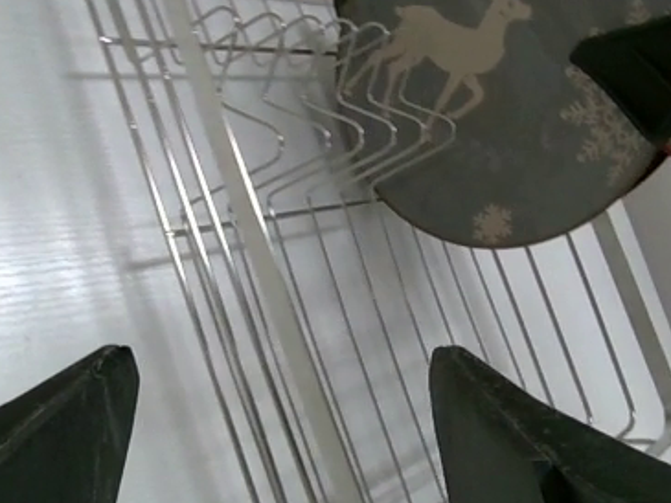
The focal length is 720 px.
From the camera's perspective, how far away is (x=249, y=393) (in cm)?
38.4

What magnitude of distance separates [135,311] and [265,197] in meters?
0.121

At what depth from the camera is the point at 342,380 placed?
0.435 meters

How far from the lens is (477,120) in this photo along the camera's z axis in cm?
43.3

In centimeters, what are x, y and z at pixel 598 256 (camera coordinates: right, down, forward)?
(26.0, 0.5, 72.2)

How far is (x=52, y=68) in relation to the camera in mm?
371

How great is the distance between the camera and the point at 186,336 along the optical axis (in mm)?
373

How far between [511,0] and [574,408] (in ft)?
1.118

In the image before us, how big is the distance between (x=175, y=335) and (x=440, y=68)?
0.740 ft

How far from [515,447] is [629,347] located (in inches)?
26.36

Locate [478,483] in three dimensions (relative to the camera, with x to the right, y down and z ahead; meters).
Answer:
(0.022, 0.036, 0.110)

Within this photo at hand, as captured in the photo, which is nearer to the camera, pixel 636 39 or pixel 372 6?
pixel 636 39

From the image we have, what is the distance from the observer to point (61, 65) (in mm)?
376

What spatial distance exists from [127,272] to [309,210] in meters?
0.139

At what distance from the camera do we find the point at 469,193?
0.442m

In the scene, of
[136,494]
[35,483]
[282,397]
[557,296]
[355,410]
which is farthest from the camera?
[557,296]

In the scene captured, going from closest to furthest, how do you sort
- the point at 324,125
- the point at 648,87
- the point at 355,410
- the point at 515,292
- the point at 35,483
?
the point at 35,483 → the point at 648,87 → the point at 355,410 → the point at 324,125 → the point at 515,292

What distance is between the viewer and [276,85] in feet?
1.591

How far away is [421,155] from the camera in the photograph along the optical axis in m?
0.457

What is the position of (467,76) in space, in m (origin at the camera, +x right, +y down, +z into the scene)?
(0.078, -0.104, 0.434)

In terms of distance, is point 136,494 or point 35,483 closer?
point 35,483

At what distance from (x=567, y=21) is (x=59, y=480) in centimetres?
38.0

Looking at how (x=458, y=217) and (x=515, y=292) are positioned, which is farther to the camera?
(x=515, y=292)
